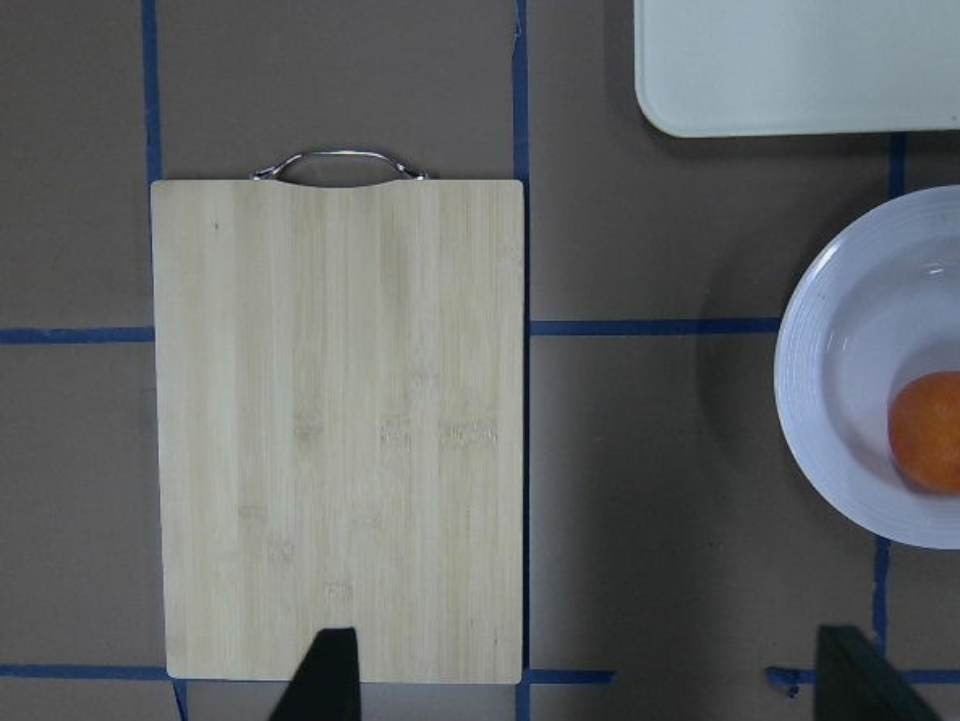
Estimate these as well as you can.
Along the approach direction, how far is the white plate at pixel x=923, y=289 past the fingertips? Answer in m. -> 0.327
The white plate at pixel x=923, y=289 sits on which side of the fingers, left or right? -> right
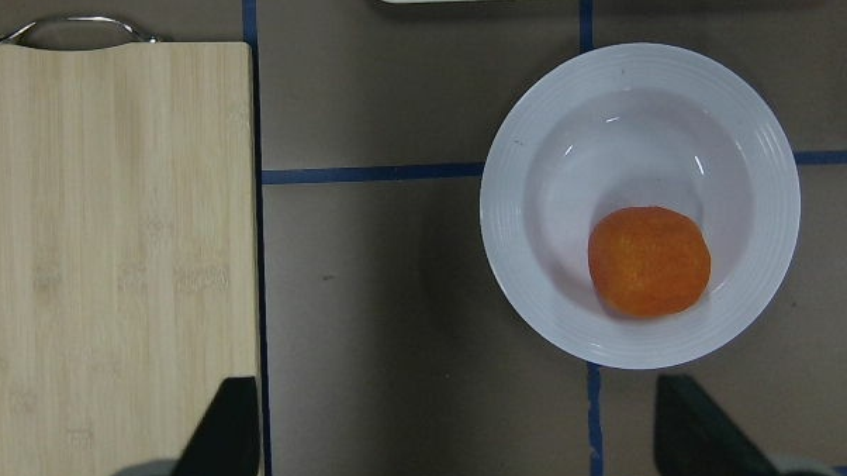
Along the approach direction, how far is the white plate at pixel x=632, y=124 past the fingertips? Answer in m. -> 0.313
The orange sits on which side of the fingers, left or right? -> right
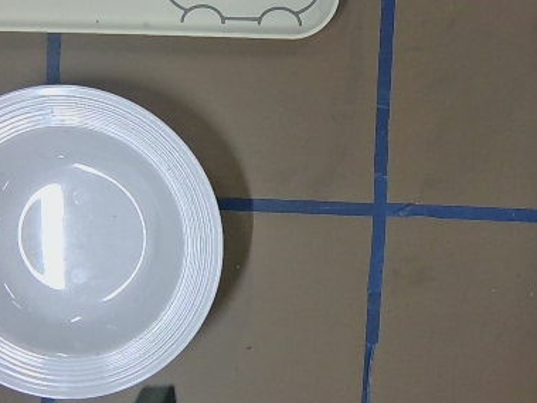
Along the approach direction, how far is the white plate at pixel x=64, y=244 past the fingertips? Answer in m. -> 0.328
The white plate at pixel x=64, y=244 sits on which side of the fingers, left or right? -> left
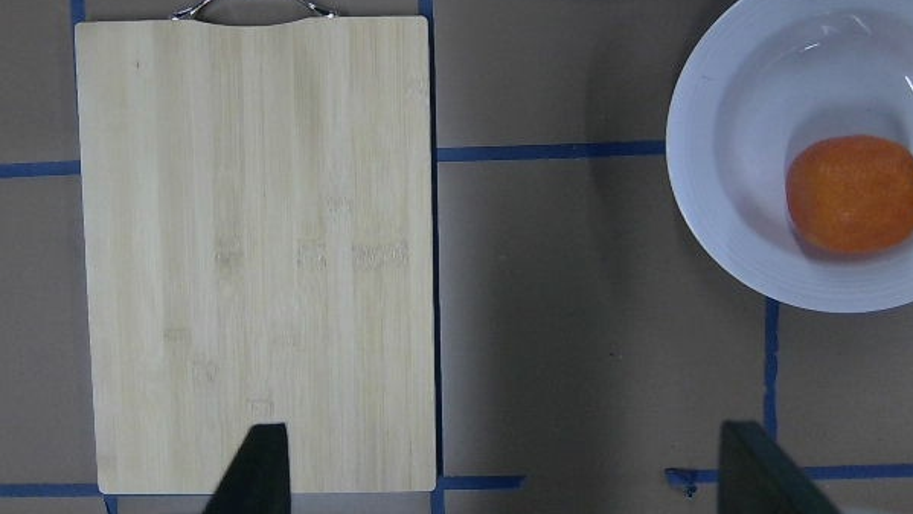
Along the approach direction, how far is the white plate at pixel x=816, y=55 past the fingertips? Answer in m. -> 0.319
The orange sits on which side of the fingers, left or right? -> right
